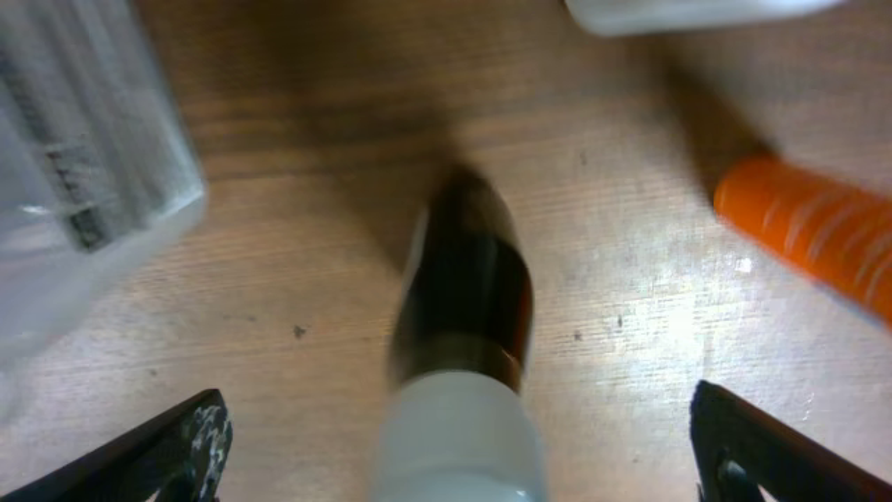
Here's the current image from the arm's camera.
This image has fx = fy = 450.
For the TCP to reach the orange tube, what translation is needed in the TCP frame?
0.099 meters right / 0.029 meters up / 0.039 meters forward
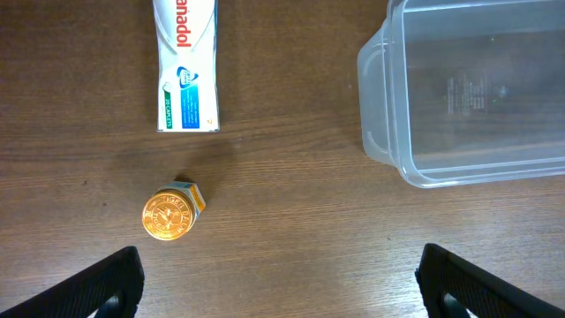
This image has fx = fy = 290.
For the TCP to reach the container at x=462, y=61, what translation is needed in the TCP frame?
0.179 meters right / 0.035 meters up / 0.229 meters forward
